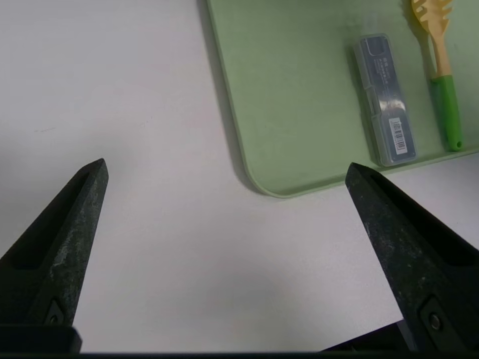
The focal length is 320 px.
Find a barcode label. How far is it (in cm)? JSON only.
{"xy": [395, 122], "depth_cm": 29.8}
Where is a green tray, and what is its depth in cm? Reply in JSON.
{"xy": [287, 39], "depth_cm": 29.6}
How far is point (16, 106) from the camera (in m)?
0.242
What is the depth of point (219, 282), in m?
0.268
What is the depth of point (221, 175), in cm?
27.5
